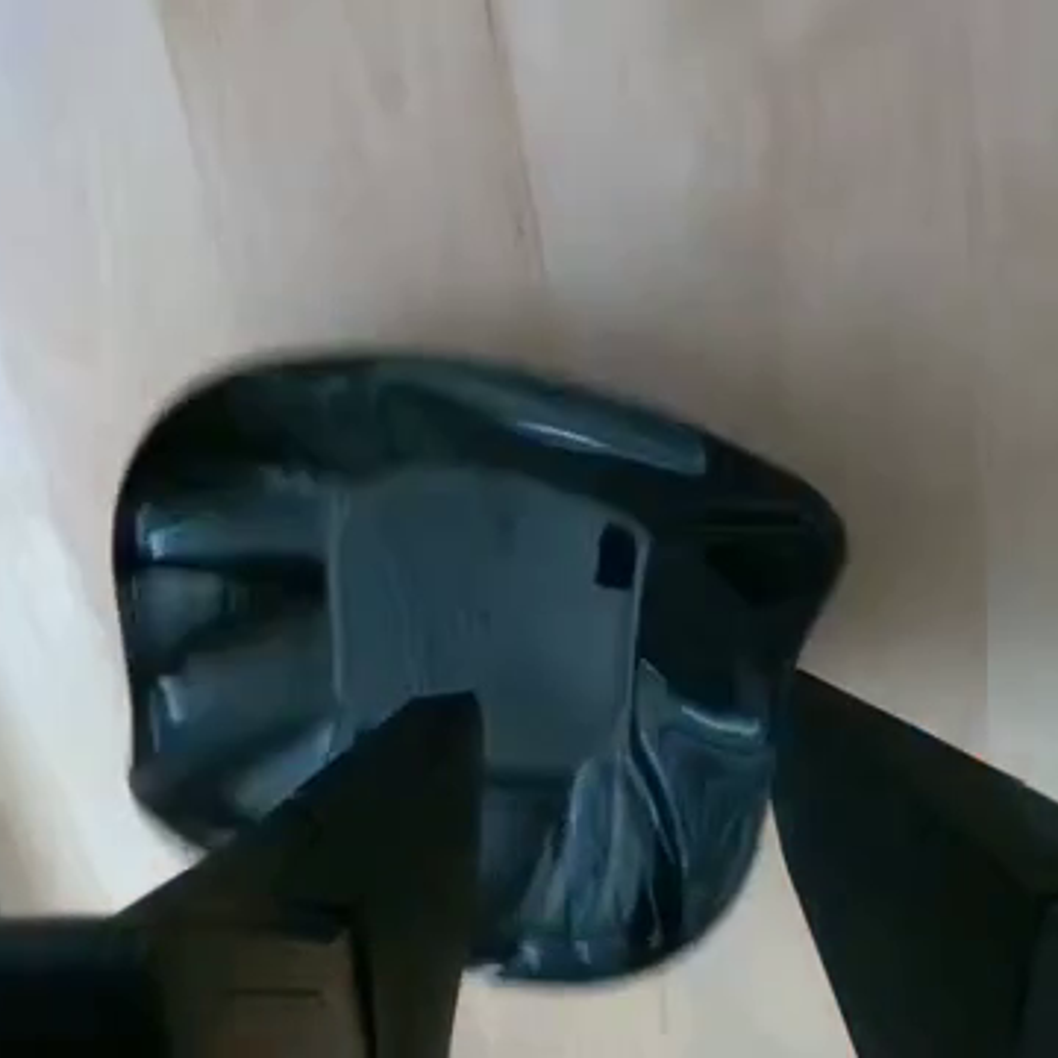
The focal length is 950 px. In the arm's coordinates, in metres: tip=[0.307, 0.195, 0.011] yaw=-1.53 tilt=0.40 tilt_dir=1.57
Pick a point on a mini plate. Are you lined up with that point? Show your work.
Mini plate: pixel (456, 636)
Going straight down, the gripper lands at: (612, 704)
Gap right in the image: about -0.016 m
Gap up in the image: about 0.009 m
Image right, in the arm's axes = (cos(yaw), sin(yaw)) = (cos(-1.53), sin(-1.53)) = (0.041, -0.999)
Image up, in the arm's axes = (-sin(yaw), cos(yaw)) = (0.999, 0.041)
Move = gap right * image right + gap up * image up = -0.016 * (0.041, -0.999) + 0.009 * (0.999, 0.041) = (0.008, 0.016) m
Goal = tip + move = (0.307, 0.195) + (0.008, 0.016) = (0.315, 0.211) m
Length of the move = sqrt(0.008^2 + 0.016^2) = 0.018 m
Lined up (within 0.02 m)? 0.018 < 0.02, so yes
